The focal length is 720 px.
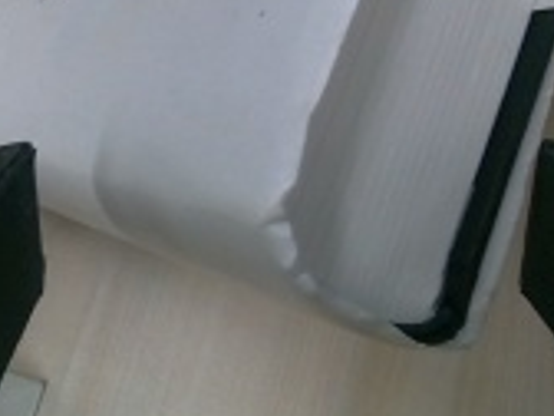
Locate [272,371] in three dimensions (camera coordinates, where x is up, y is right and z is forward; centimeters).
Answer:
(-5.3, -0.2, 24.1)

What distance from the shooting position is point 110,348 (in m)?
0.25

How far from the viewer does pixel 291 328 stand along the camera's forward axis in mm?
244

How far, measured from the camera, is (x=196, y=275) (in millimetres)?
250

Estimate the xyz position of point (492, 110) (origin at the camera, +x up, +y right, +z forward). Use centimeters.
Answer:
(1.7, 3.6, 12.2)

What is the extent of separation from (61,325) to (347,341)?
0.323ft

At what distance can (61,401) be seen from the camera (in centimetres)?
24.3

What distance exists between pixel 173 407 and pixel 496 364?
0.10 m

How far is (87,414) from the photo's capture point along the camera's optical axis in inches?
9.51

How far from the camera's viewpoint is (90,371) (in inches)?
9.63

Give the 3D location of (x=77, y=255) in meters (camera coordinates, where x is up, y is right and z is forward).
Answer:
(-0.017, -0.072, 0.255)

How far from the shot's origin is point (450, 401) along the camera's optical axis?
0.23 metres

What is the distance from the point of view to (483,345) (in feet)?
0.78

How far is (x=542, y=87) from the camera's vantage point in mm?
122

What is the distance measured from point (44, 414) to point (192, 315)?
0.06m
